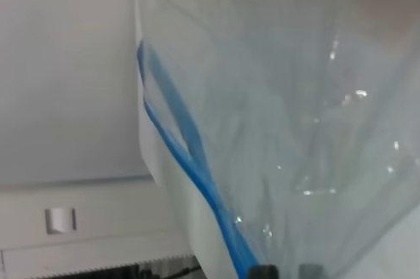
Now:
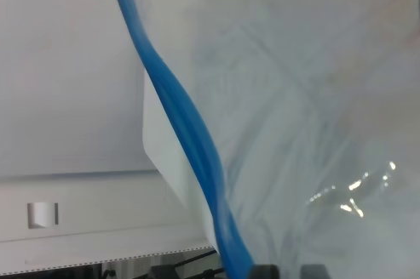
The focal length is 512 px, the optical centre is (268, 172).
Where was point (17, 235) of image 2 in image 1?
[37, 241]
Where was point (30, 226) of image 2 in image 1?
[49, 232]
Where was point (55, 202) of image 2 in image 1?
[72, 208]
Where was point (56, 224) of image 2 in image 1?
[74, 230]
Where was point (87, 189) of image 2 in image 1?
[102, 194]
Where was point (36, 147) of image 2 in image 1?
[36, 156]
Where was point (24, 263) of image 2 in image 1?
[45, 268]
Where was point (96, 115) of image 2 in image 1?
[93, 121]
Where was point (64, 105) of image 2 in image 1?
[60, 113]
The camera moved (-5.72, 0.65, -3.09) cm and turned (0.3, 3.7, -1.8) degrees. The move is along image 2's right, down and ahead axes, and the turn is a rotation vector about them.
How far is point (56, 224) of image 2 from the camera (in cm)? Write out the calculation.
In image 1: (74, 230)
Lens distortion: small
With the camera's turn undone = (74, 230) rotated by (-0.3, -3.7, 1.8) degrees = (33, 228)
Disparity in x = 33 − 56 = -23 px
Pixels from centre = 33 − 268 = -235 px
Depth = (focal length × move right − pixels from centre × move ahead) ÷ disparity = (512 × (-5.72) − (-235) × (-3.09)) ÷ (-23) = (-2928.64 − 726.15) ÷ (-23) = -3654.79 ÷ (-23) = 158.9 cm
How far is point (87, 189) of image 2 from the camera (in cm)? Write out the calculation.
In image 1: (102, 194)
Lens distortion: small
With the camera's turn undone = (102, 194) rotated by (-0.3, -3.7, 1.8) degrees = (64, 191)
Disparity in x = 64 − 87 = -23 px
Pixels from centre = 64 − 268 = -204 px
Depth = (focal length × move right − pixels from centre × move ahead) ÷ disparity = (512 × (-5.72) − (-204) × (-3.09)) ÷ (-23) = (-2928.64 − 630.36) ÷ (-23) = -3559 ÷ (-23) = 154.7 cm
